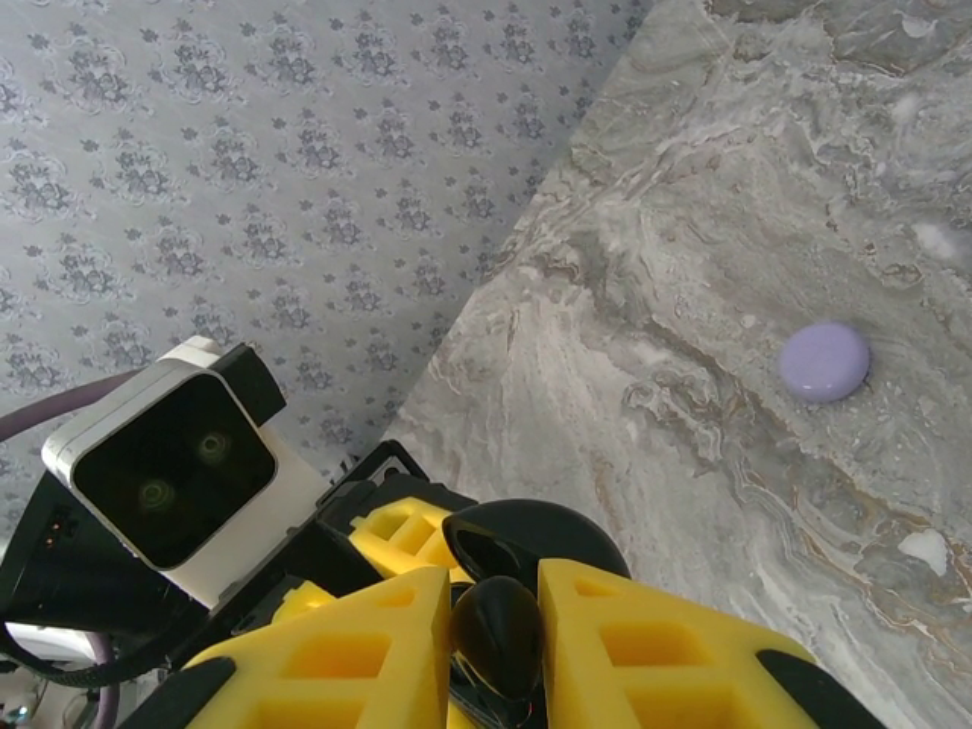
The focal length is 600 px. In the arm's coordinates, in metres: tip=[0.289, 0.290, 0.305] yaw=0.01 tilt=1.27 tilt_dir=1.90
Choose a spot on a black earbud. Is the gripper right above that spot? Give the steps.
Black earbud: pixel (497, 623)
Going straight down, the gripper lands at: (494, 589)
Offset right in the picture ≈ 0.006 m
Offset up in the picture ≈ -0.008 m
Picture right, in the arm's axes = (cos(yaw), sin(yaw)) = (cos(0.01), sin(0.01)) = (1.000, 0.010)
Picture up, in the arm's axes = (-sin(yaw), cos(yaw)) = (-0.010, 1.000)
Move = offset right · picture right + offset up · picture up = 0.006 · (1.000, 0.010) + (-0.008) · (-0.010, 1.000) = (0.006, -0.008) m
Goal = tip + move = (0.289, 0.290) + (0.006, -0.008) = (0.295, 0.282) m
Length of the move = √(0.006² + (-0.008)²) = 0.010 m
Lined up (within 0.02 m)? 0.010 < 0.02, so yes
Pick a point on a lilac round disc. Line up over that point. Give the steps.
Lilac round disc: pixel (825, 360)
Going straight down, the gripper lands at: (494, 589)
Offset right in the picture ≈ 0.017 m
Offset up in the picture ≈ 0.189 m
Picture right, in the arm's axes = (cos(yaw), sin(yaw)) = (cos(0.01), sin(0.01)) = (1.000, 0.010)
Picture up, in the arm's axes = (-sin(yaw), cos(yaw)) = (-0.010, 1.000)
Move = offset right · picture right + offset up · picture up = 0.017 · (1.000, 0.010) + 0.189 · (-0.010, 1.000) = (0.015, 0.189) m
Goal = tip + move = (0.289, 0.290) + (0.015, 0.189) = (0.304, 0.479) m
Length of the move = √(0.015² + 0.189²) = 0.190 m
Lined up to begin with (within 0.02 m)? 0.190 ≥ 0.02, so no
